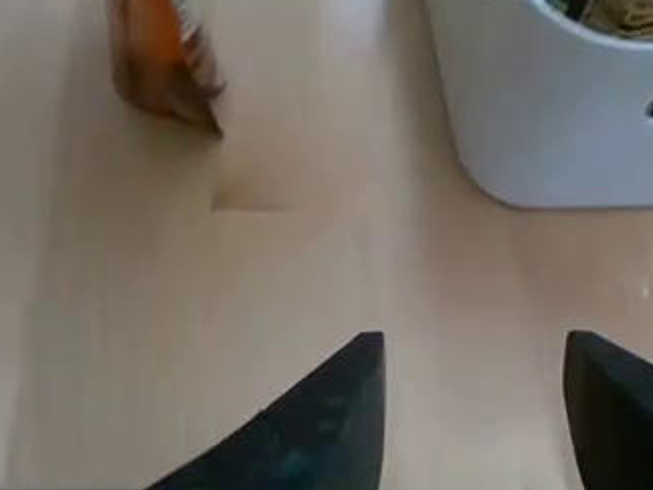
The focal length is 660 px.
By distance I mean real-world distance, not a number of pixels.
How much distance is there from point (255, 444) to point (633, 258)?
17.8cm

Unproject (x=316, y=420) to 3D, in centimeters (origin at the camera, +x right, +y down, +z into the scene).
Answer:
(-0.1, 1.9, 7.4)

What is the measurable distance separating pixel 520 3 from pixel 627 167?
0.221ft

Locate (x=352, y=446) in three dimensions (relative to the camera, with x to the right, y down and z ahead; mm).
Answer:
(3, 23, 76)

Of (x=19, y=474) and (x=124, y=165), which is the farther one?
(x=124, y=165)

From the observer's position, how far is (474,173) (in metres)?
0.213

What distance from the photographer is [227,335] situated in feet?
0.619

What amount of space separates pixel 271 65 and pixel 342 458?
0.628ft

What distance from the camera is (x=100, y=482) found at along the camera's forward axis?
0.168m

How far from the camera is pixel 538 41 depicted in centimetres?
15.0

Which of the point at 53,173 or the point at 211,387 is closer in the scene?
the point at 211,387

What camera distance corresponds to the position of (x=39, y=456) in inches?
6.74

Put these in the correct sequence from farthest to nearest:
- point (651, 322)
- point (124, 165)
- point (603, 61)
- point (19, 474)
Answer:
point (124, 165), point (651, 322), point (19, 474), point (603, 61)

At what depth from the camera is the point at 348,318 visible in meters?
0.192

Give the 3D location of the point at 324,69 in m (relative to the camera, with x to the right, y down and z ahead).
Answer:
(0.000, -0.063, 0.240)

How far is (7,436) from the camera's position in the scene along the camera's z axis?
173 millimetres

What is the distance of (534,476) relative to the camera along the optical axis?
171 mm

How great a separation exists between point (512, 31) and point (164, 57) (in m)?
0.102

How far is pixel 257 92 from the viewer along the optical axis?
0.234 m

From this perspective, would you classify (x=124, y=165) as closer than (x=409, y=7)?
Yes

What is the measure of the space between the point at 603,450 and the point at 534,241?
13.0 cm

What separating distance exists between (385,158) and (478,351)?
0.073 metres

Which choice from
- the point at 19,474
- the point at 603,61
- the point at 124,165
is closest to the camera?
the point at 603,61
